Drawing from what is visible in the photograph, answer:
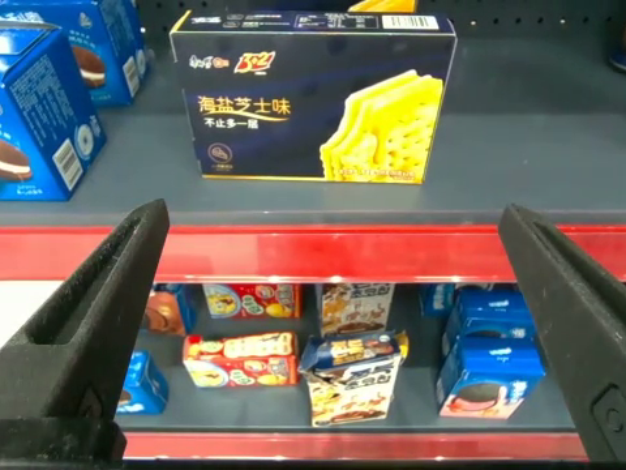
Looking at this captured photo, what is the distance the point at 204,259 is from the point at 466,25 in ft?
1.375

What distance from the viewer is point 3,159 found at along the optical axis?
27.7 cm

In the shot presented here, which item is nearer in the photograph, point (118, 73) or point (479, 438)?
point (118, 73)

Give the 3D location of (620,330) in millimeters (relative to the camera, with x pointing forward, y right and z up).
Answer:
(84, 59, -19)

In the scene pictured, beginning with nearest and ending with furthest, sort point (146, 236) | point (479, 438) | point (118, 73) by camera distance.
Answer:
point (146, 236)
point (118, 73)
point (479, 438)

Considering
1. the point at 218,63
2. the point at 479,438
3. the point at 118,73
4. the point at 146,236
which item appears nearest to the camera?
the point at 146,236

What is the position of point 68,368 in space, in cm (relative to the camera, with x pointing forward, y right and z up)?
(7.2, -4.2, -2.3)

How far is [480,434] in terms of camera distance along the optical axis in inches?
23.75

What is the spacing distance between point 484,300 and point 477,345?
70mm

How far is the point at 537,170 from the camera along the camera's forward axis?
1.109 feet

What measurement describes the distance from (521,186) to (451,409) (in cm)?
39.3

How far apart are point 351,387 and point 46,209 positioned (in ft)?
1.292

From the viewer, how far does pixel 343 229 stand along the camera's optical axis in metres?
0.293

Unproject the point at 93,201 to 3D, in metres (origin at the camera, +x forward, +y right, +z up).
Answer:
(0.305, -0.159, 0.024)

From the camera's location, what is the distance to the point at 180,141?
356 millimetres

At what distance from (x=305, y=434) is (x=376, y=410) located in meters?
0.105

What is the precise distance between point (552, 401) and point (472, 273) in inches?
17.47

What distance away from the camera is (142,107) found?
0.389 meters

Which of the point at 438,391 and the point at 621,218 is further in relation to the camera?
the point at 438,391

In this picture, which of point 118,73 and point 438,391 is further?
point 438,391

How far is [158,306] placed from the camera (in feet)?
2.152

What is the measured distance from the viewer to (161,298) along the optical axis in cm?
64.7

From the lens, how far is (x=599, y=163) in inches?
13.61
